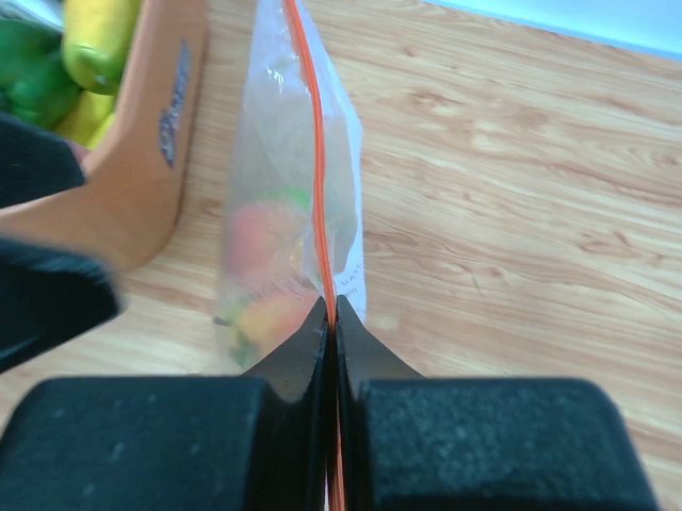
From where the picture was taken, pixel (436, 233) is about 403 mm away.
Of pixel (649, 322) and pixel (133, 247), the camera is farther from pixel (649, 322).
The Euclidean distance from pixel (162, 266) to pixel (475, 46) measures 434 mm.
